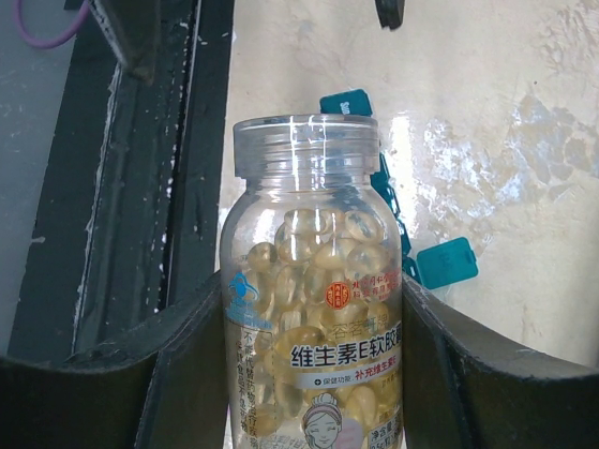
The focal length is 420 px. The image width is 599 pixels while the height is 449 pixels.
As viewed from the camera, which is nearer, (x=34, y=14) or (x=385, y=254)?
(x=385, y=254)

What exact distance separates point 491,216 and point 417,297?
247 mm

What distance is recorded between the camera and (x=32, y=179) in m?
0.367

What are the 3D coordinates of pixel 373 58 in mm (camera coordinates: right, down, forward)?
(68, -151, 381)

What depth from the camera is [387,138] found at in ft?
1.166

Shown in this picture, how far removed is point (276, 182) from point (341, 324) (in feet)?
0.121

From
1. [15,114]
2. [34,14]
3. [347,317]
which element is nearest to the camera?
[347,317]

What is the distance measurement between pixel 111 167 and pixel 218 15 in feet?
0.595

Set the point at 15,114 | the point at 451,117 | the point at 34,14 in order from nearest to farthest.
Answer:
the point at 451,117
the point at 15,114
the point at 34,14

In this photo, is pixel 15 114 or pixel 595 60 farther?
pixel 15 114

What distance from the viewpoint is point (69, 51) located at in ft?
1.334

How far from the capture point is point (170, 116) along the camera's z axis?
1.247 feet

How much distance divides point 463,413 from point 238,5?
0.432 m

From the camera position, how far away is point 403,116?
0.361 metres

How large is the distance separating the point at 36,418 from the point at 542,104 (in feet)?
1.332

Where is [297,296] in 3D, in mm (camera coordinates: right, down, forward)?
(0, 17, 98)

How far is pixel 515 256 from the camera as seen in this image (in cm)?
31.5

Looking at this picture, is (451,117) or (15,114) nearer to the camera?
(451,117)

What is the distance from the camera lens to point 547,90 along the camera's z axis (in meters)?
0.355

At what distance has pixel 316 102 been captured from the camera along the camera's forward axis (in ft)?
1.224

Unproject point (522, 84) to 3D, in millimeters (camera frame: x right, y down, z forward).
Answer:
(195, -123, 359)

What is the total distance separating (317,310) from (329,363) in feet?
0.042

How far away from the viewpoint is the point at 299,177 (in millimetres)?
101
